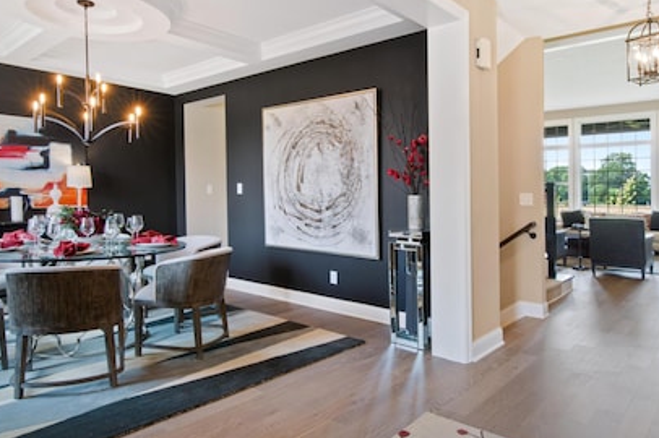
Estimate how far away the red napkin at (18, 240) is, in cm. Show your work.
Endpoints: (0, 242), (33, 235)
Physical span ≈ 25.3 cm
Span in pixels = sqrt((33 - 0)^2 + (242 - 235)^2) = 34 px
Focal length ≈ 470 px
Depth = focal length * physical span / span in pixels = 470 * 25.3 / 34 = 349.7 cm
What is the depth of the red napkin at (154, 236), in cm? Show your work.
Endpoints: (131, 237), (176, 237)
Physical span ≈ 35.5 cm
Span in pixels = 176 - 131 = 45 px
Depth = focal length * physical span / span in pixels = 470 * 35.5 / 45 = 370.8 cm
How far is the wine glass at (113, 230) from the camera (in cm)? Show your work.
Endpoints: (115, 212), (111, 247)
Physical span ≈ 27.8 cm
Span in pixels = sqrt((115 - 111)^2 + (247 - 212)^2) = 35 px
Depth = focal length * physical span / span in pixels = 470 * 27.8 / 35 = 373.3 cm
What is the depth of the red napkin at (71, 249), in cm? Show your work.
Endpoints: (53, 249), (89, 247)
Physical span ≈ 24.9 cm
Span in pixels = sqrt((89 - 53)^2 + (249 - 247)^2) = 36 px
Depth = focal length * physical span / span in pixels = 470 * 24.9 / 36 = 325.1 cm
